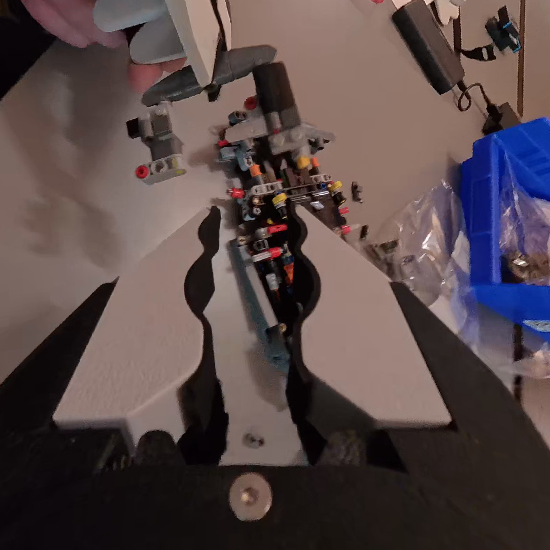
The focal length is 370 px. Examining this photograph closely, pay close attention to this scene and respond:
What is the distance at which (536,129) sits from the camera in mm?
434

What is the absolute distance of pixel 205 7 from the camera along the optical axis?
0.153 m

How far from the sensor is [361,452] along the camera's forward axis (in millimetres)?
62

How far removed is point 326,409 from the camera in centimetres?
7.3

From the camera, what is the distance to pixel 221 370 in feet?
0.871

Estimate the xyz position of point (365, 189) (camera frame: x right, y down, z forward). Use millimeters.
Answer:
(94, -92, 385)

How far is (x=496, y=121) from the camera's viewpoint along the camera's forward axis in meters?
0.567

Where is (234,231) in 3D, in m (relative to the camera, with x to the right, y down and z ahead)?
(-0.033, -0.036, 0.288)

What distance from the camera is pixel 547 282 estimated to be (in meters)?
0.429

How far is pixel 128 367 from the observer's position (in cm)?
7.2

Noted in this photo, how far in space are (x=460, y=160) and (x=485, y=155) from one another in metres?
0.057

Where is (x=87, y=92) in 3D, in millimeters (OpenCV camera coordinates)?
(-131, -127, 236)

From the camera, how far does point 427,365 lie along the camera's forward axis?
76 mm
